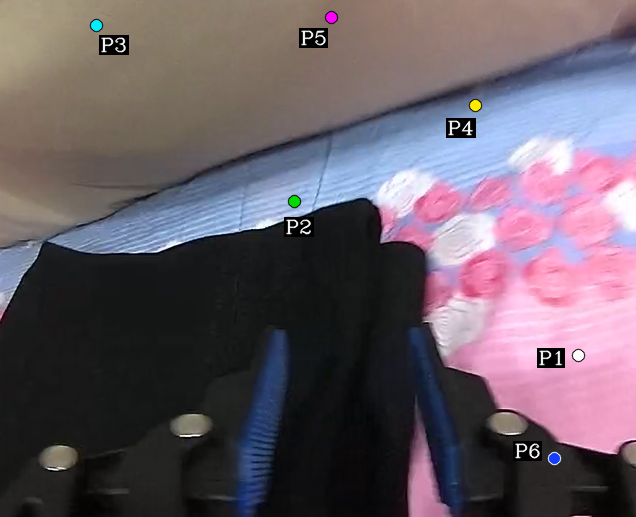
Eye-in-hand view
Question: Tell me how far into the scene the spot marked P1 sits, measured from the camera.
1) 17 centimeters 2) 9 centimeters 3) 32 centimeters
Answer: 1) 17 centimeters

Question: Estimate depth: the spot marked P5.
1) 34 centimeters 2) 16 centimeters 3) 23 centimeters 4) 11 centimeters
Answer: 3) 23 centimeters

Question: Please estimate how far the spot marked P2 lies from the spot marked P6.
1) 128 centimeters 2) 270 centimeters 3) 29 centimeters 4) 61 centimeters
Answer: 3) 29 centimeters

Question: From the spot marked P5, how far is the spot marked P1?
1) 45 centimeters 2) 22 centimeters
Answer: 2) 22 centimeters

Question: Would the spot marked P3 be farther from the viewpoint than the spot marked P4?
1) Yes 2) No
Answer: 2) No

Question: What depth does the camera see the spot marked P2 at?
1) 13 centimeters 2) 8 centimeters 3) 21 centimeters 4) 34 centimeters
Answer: 4) 34 centimeters

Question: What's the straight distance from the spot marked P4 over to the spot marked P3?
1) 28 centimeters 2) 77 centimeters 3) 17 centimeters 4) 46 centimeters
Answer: 1) 28 centimeters

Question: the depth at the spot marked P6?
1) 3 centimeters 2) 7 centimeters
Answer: 2) 7 centimeters

